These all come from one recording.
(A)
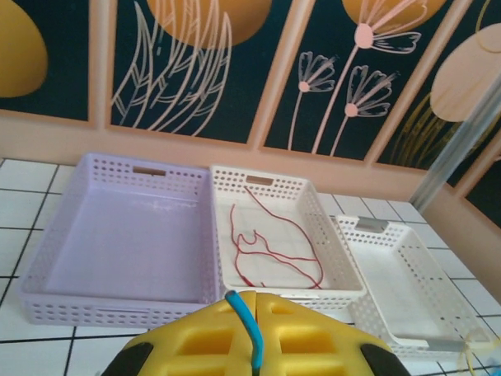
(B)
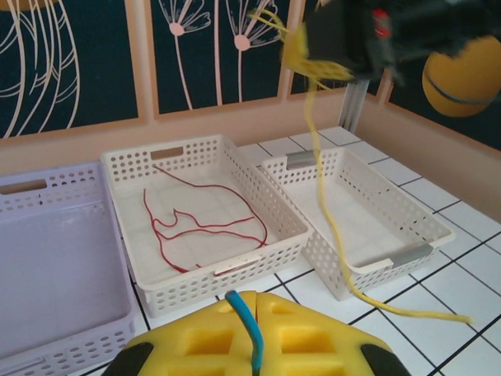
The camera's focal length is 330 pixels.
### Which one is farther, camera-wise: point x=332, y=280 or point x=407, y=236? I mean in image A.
It's point x=407, y=236.

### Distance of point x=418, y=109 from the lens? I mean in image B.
Close to 0.82 meters.

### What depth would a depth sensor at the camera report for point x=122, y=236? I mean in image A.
Approximately 0.60 meters.

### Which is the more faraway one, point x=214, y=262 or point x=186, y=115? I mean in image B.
That's point x=186, y=115.

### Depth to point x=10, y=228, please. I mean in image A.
That's 0.54 meters.

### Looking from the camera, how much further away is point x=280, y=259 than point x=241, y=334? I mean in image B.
About 0.42 meters further away.

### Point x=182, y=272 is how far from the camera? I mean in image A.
Somewhere near 0.57 meters.

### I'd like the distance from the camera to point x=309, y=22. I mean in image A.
Its depth is about 0.65 meters.

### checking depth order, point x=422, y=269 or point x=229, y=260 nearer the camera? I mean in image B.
Point x=229, y=260.

